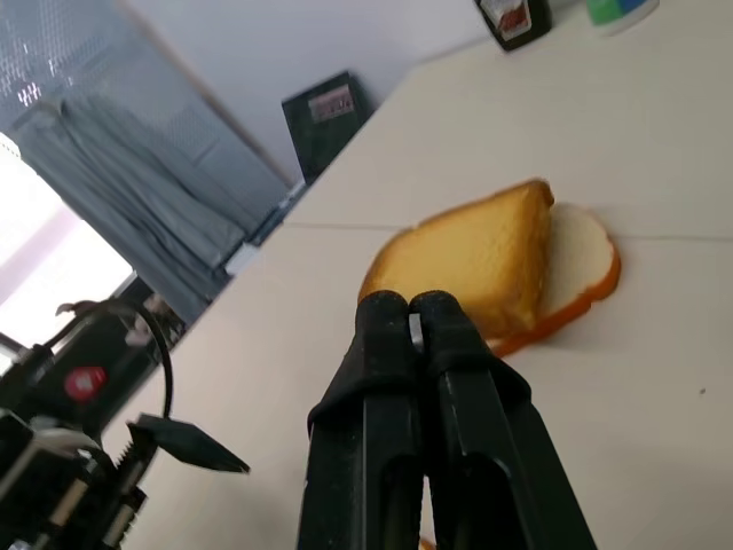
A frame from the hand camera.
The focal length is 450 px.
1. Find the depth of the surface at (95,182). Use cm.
126.0cm
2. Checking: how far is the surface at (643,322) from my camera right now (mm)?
237mm
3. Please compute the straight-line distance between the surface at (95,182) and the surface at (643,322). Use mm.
1390mm
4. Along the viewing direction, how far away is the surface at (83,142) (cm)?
124.8cm
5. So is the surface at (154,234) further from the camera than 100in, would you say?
nope
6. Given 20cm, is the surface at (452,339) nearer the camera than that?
yep
